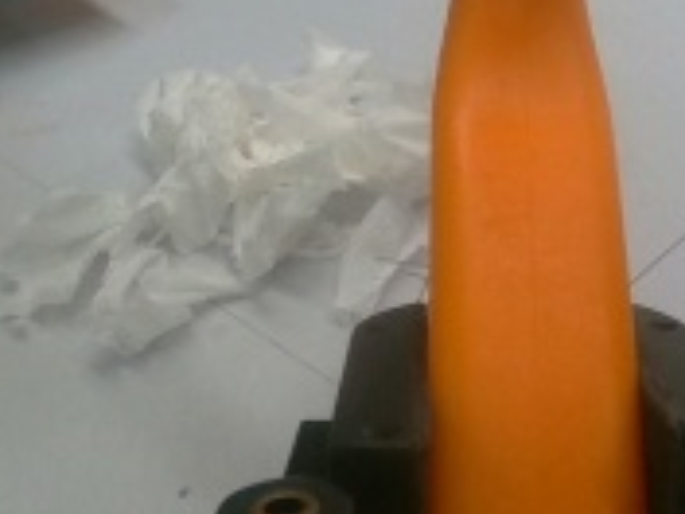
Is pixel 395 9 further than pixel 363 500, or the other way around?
pixel 395 9

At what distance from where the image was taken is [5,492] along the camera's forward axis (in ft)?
0.727

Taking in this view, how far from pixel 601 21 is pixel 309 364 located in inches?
8.34

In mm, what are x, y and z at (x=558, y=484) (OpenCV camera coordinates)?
(21, 22, 79)

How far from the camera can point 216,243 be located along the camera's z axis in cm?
28.5

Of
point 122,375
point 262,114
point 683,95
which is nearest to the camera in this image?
point 122,375

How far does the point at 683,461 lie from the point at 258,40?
0.346 meters

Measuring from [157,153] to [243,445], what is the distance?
12.9cm

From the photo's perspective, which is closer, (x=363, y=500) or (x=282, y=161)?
(x=363, y=500)

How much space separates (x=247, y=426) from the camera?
0.224 meters

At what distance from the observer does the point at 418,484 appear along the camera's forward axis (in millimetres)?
75

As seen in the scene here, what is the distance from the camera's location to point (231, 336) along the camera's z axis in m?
0.251

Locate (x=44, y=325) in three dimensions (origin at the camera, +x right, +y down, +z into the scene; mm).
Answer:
(-90, 21, 269)

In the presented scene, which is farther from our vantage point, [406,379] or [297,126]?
[297,126]

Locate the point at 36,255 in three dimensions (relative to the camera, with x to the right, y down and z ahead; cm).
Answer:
(-9.7, 0.0, 28.7)

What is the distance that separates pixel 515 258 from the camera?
3.60 inches

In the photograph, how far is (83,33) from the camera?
0.424 m

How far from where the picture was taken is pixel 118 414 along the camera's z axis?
236 mm

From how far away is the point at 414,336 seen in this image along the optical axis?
99 mm

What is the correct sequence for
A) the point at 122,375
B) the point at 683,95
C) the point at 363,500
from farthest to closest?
the point at 683,95, the point at 122,375, the point at 363,500

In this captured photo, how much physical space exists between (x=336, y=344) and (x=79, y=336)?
0.261 ft

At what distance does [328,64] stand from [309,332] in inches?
5.33

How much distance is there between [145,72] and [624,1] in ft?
0.688
